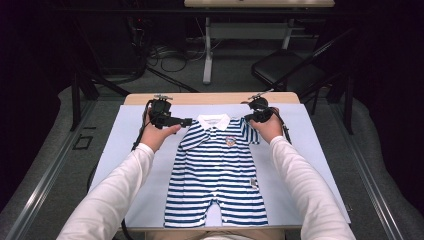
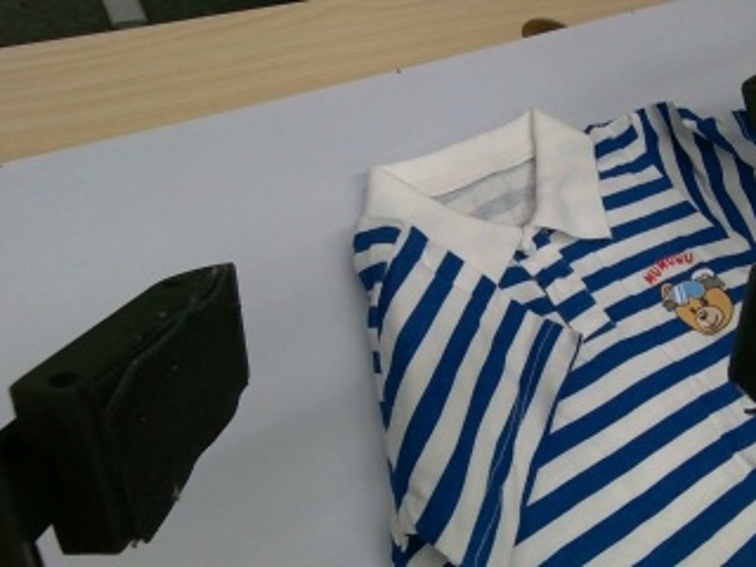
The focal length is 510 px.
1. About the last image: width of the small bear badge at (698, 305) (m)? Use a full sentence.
The span of the small bear badge at (698, 305) from edge to edge is 0.031 metres.
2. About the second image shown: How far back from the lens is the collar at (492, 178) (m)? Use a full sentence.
Seen from the camera, the collar at (492, 178) lies at a depth of 0.272 metres.
